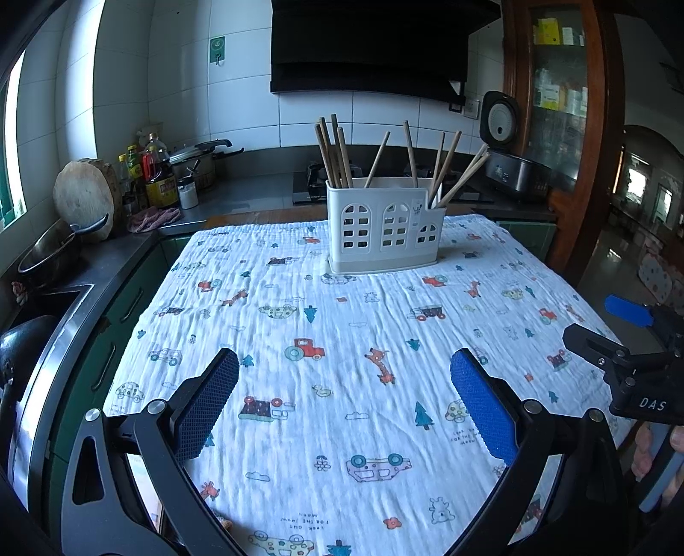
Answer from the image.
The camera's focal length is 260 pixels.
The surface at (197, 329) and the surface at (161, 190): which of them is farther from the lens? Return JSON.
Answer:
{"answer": "surface at (161, 190)"}
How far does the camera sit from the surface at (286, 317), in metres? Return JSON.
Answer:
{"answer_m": 0.344}
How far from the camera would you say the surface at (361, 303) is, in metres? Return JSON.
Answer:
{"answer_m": 0.368}
